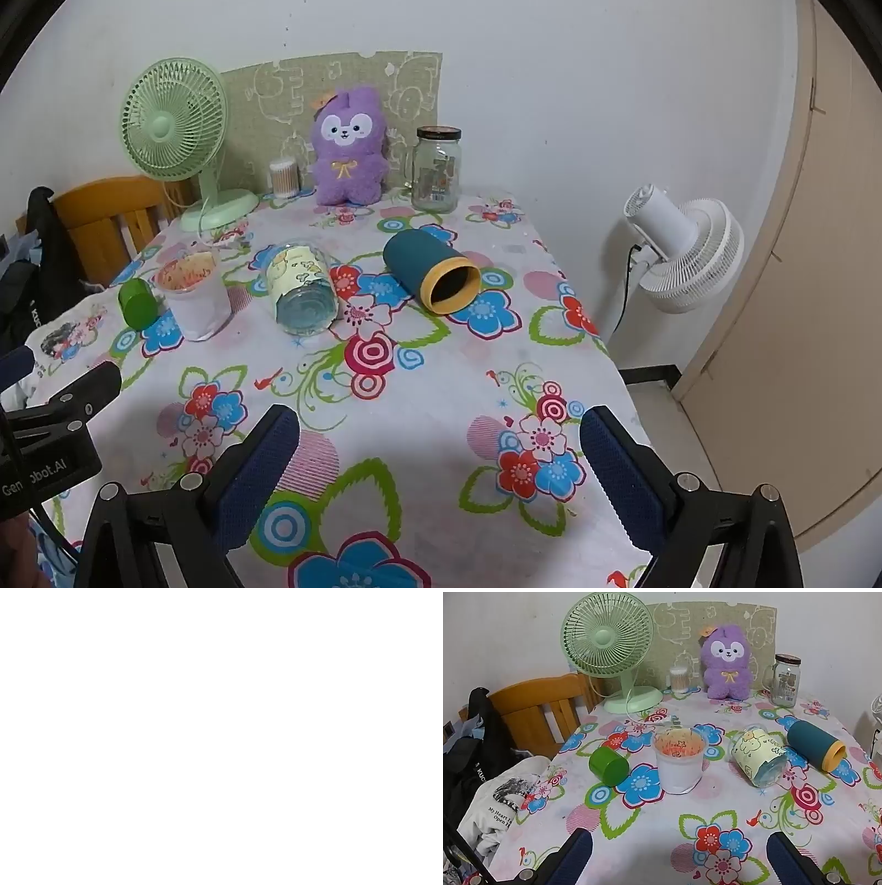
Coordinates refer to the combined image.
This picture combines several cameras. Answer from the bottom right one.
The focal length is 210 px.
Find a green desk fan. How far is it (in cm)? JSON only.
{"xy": [608, 644], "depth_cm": 37.4}
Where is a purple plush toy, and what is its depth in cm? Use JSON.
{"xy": [727, 663], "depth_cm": 49.4}
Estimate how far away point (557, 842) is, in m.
0.246
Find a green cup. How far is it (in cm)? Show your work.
Location: (608, 765)
Endpoints: (597, 777), (620, 755)
Size in pixels = √((620 − 597)² + (777 − 755)²) = 32 px
Real size ≈ 4.8 cm
Distance = focal length × real size / size in pixels = 210 × 4.8 / 32 = 31.5 cm
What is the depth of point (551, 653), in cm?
55.0
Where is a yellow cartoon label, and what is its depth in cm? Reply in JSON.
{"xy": [760, 755], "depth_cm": 26.8}
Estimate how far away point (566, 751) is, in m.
0.418
